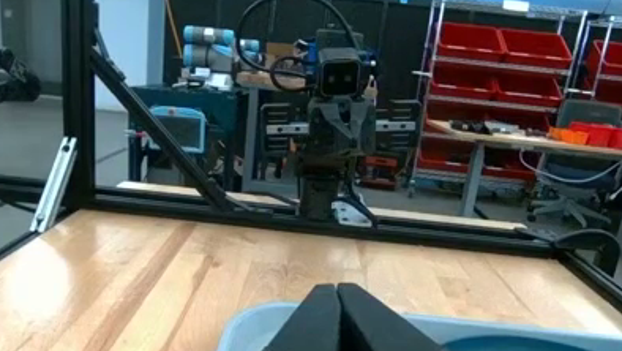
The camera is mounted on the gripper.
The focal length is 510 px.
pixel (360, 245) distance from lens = 72 cm
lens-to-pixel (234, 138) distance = 265 cm
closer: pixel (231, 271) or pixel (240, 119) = Pixel (231, 271)
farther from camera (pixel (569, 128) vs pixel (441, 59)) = Pixel (441, 59)
